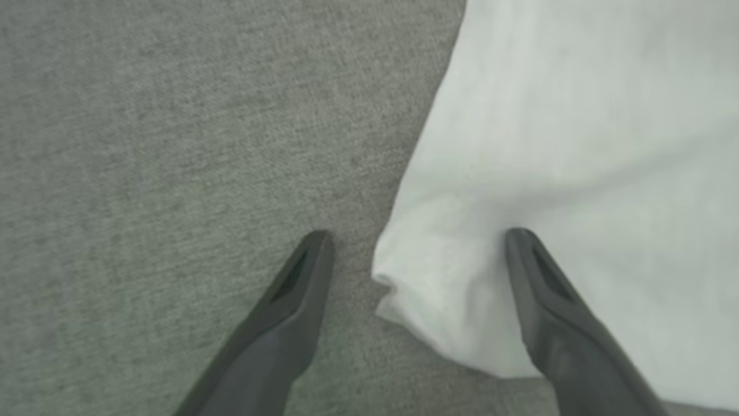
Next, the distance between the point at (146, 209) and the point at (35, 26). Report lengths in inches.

2.2 inches

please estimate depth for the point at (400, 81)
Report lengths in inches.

4.1 inches

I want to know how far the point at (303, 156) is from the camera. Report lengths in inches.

4.1 inches

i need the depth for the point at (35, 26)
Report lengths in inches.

4.4 inches

